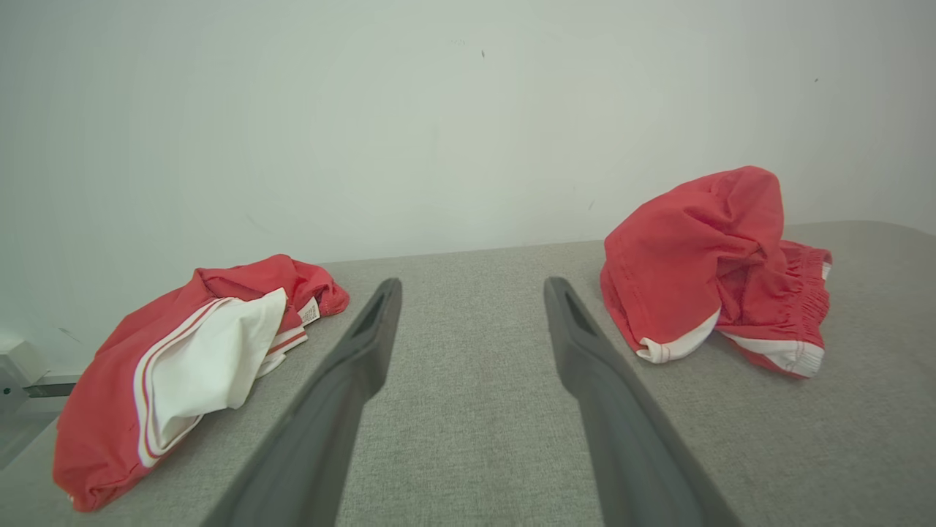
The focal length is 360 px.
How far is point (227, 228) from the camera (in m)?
0.607
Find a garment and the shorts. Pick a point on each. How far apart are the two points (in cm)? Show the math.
Garment: pixel (197, 358), depth ≈ 24.5 cm
Shorts: pixel (712, 263), depth ≈ 26.0 cm
Gap in the image plane ≈ 37.8 cm
Depth gap = 26.0 - 24.5 = 1.5 cm
Total distance = sqrt(gap in the image plane^2 + depth gap^2) = sqrt(37.8^2 + 1.5^2) = 37.8 cm
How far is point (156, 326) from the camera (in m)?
0.291
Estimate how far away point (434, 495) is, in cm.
19.9
